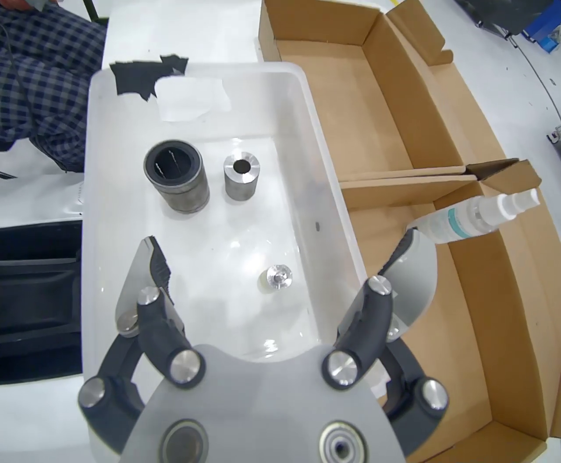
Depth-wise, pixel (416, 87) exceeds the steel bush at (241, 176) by 7.5 centimetres.
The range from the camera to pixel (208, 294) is 23.0 centimetres.
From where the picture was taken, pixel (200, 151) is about 27.5 centimetres away.
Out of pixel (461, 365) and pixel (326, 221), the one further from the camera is pixel (461, 365).
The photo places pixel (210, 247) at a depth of 24.4 centimetres.
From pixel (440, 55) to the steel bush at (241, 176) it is 55.3 centimetres.
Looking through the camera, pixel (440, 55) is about 41.4 centimetres away.
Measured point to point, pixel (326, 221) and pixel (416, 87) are 28.4 centimetres apart.
